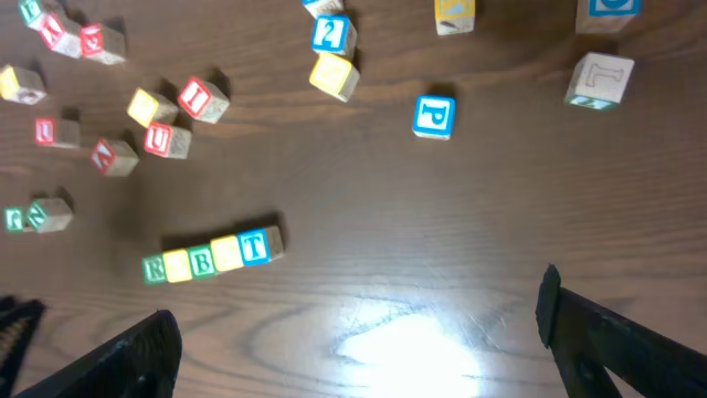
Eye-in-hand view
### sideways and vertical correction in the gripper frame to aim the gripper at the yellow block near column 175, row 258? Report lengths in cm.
Move the gripper 17.9 cm left and 13.5 cm down.

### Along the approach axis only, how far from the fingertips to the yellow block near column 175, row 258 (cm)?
Roughly 23.0 cm ahead of the tips.

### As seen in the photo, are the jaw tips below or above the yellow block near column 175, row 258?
The jaw tips appear below the yellow block near column 175, row 258 in the photo.

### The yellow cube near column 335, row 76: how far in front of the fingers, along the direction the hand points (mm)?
Looks like 252 mm.

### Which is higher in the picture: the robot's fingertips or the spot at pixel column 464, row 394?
In the picture, the robot's fingertips appear higher than the spot at pixel column 464, row 394.

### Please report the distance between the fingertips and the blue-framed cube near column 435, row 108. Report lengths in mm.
Distance is 229 mm.

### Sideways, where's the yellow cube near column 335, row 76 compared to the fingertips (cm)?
Should be 1.5 cm left.

